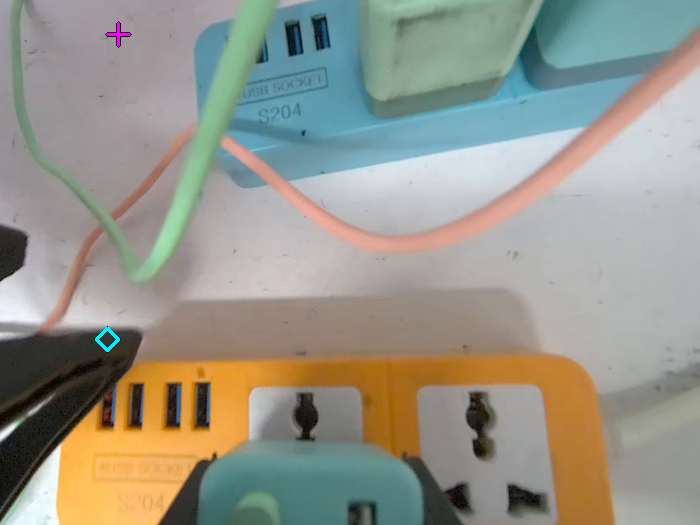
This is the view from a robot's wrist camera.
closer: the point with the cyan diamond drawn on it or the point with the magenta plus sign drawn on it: The point with the cyan diamond drawn on it
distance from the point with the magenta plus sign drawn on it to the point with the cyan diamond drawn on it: 0.143 m
